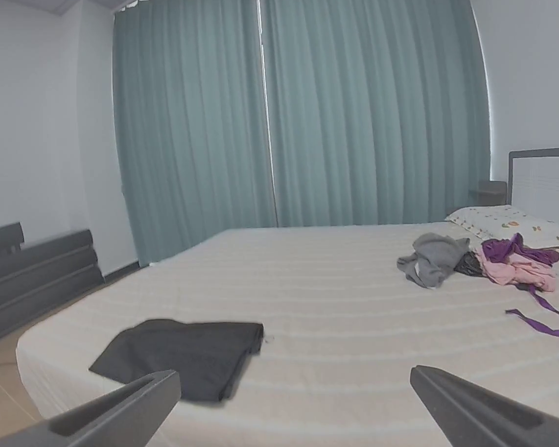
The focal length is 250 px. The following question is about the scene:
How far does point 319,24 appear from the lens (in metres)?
1.66

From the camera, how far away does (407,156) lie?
67.28 inches

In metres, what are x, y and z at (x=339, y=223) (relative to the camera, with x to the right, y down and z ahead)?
(0.464, -0.003, 1.917)

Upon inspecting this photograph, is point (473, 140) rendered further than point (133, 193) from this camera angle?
No

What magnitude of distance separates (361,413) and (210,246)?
1.25 meters

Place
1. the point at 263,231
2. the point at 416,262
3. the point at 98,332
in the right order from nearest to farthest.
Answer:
the point at 98,332 < the point at 416,262 < the point at 263,231

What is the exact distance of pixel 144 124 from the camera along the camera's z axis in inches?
87.30

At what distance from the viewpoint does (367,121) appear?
1.73 m

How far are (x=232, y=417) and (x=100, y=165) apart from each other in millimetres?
2613

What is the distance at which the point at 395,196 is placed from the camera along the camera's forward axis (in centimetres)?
178.1

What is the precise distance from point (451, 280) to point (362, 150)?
1.33 meters

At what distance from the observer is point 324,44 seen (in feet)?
5.52

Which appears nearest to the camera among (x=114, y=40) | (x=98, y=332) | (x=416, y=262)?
(x=98, y=332)

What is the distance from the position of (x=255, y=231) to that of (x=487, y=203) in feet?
5.43

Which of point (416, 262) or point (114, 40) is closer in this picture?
point (416, 262)

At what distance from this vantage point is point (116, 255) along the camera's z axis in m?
2.28

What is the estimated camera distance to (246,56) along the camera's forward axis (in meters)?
1.85

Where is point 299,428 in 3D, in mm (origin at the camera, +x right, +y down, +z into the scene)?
(26, 278, 280)

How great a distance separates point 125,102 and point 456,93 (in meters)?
2.92

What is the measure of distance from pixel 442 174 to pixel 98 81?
126.12 inches

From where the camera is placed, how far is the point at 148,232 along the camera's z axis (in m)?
2.44

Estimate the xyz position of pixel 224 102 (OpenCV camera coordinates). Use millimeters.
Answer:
(-453, -995, 1982)

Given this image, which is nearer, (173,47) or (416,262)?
(416,262)
